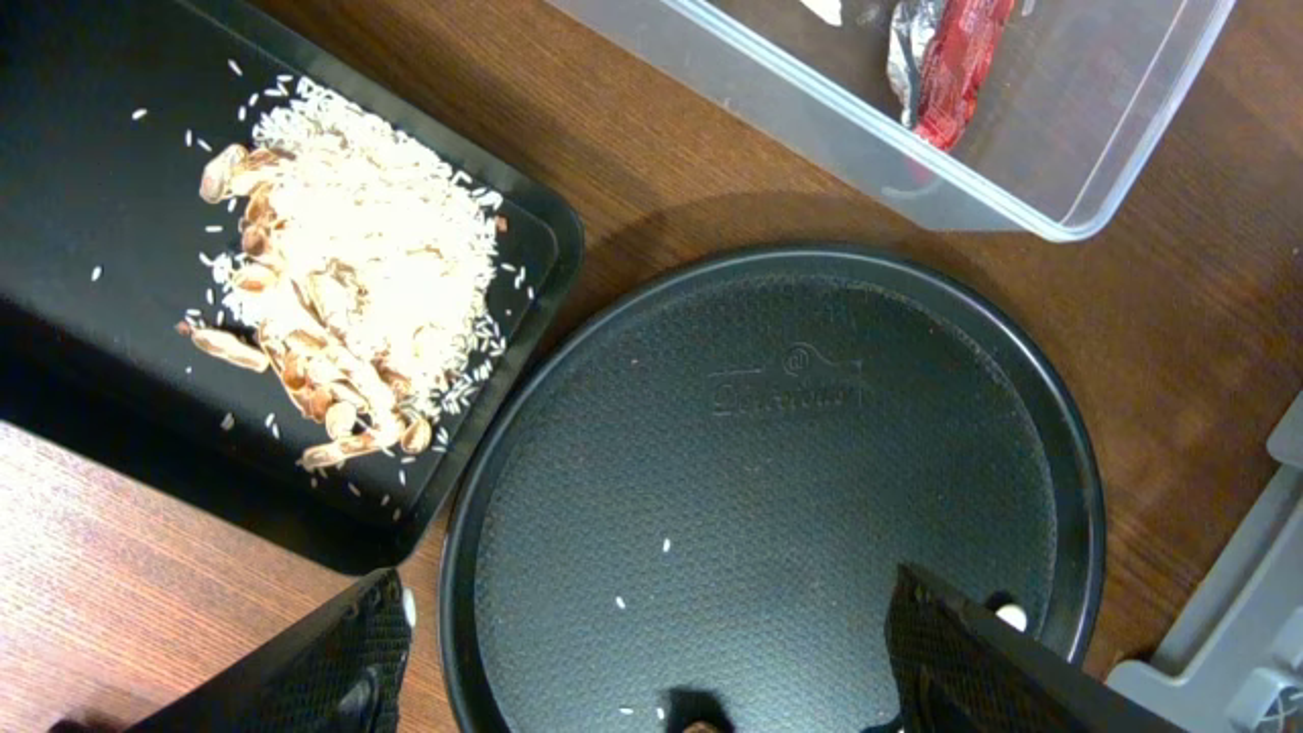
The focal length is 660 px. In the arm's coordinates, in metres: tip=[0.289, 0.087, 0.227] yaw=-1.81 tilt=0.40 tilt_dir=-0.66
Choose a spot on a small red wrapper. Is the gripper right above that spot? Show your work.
Small red wrapper: at (961, 49)
Going straight down, the gripper lands at: (570, 390)
Offset right in the image ≈ 0.184 m
Offset up in the image ≈ 0.165 m
Image right, in the arm's axes = (cos(yaw), sin(yaw)) = (cos(-1.81), sin(-1.81)) = (-0.237, -0.972)
Image up, in the arm's axes = (-sin(yaw), cos(yaw)) = (0.972, -0.237)
Move = offset right × image right + offset up × image up = 0.184 × (-0.237, -0.972) + 0.165 × (0.972, -0.237) = (0.117, -0.218) m
Goal = tip + move = (0.289, 0.087) + (0.117, -0.218) = (0.406, -0.131) m
Distance to move = √(0.117² + (-0.218)²) = 0.247 m
Lined up (within 0.02 m)? 0.247 ≥ 0.02, so no
